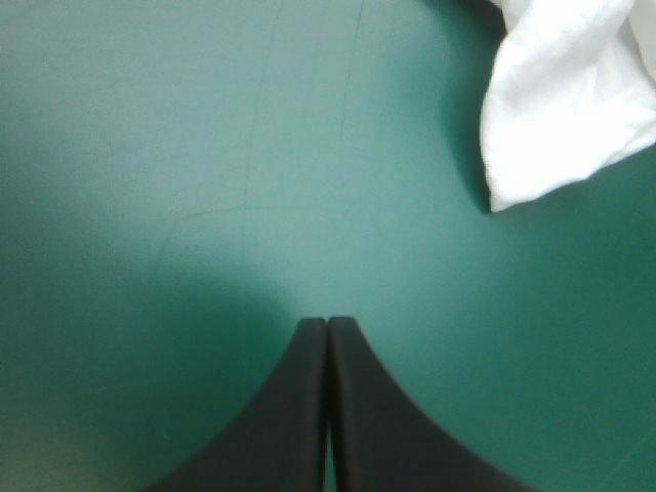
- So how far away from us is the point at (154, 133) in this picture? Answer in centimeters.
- 18.9 centimeters.
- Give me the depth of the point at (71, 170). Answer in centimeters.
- 18.1 centimeters.
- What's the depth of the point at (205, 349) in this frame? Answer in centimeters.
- 18.2 centimeters.
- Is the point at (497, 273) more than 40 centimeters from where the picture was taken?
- No.
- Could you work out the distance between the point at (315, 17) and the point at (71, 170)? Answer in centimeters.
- 11.1 centimeters.
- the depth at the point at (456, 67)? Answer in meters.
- 0.216 meters.
